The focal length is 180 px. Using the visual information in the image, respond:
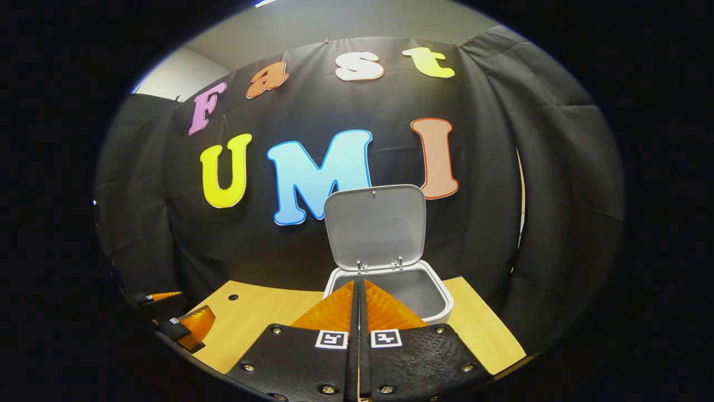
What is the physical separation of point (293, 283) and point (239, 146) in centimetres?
62.6

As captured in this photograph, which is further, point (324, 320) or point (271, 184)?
point (271, 184)

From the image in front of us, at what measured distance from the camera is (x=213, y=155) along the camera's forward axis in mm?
518

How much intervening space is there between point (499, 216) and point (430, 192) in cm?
29.0

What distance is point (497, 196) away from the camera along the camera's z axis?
479 millimetres

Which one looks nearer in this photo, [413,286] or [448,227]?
[413,286]

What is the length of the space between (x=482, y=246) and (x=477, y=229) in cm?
7.9

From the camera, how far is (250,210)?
0.554 metres

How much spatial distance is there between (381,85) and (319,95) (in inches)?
8.52

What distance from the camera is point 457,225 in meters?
0.541

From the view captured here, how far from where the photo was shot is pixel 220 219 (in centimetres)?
56.3

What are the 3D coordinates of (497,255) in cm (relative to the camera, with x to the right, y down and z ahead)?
(52.1, 20.7, 48.8)

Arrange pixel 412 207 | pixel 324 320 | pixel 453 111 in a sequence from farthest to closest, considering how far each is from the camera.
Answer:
pixel 453 111
pixel 412 207
pixel 324 320

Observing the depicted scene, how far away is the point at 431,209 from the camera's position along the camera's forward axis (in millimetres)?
533

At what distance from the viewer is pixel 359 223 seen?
1.116ft

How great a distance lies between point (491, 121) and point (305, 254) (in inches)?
33.92

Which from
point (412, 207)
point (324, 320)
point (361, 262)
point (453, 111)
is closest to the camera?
point (324, 320)

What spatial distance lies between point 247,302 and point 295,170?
1.971 feet

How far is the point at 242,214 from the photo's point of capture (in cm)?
55.8

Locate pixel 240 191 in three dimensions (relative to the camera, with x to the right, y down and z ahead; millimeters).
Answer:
(-418, -61, 534)

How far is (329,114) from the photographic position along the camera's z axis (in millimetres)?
496

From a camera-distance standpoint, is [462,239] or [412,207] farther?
[462,239]

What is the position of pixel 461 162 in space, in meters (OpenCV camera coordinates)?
(0.346, -0.167, 0.504)
